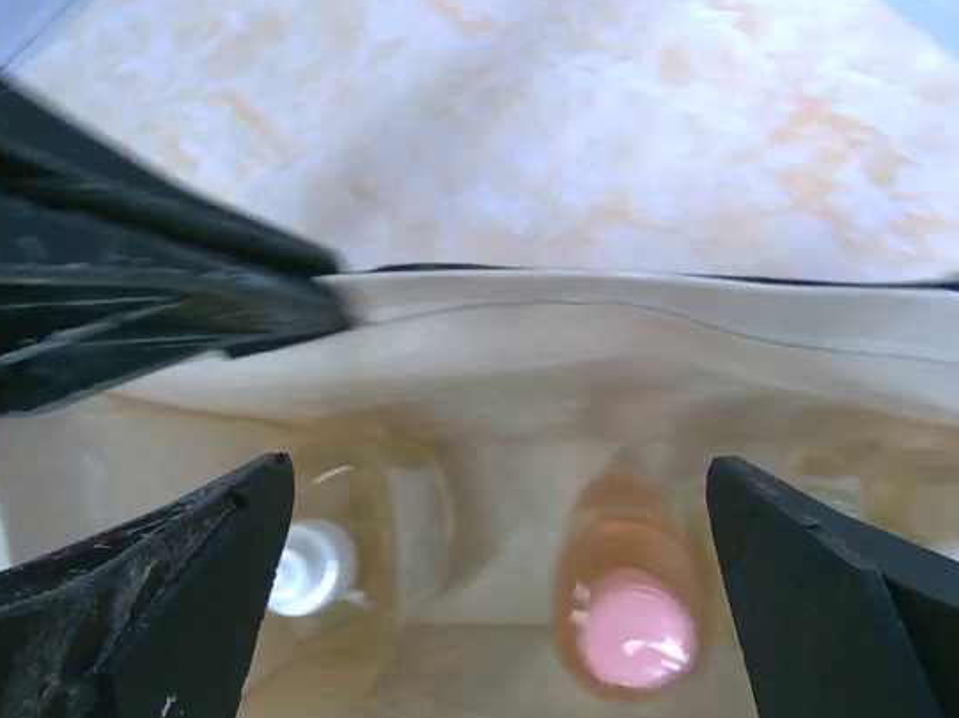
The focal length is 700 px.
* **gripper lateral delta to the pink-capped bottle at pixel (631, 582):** Right by 0.036 meters
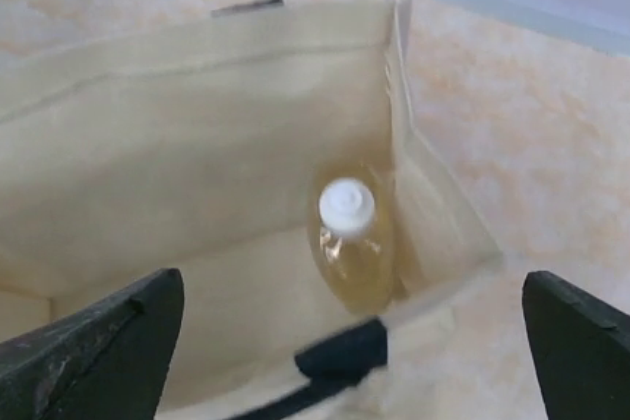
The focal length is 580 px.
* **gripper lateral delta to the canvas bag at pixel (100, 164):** Left by 0.153 meters
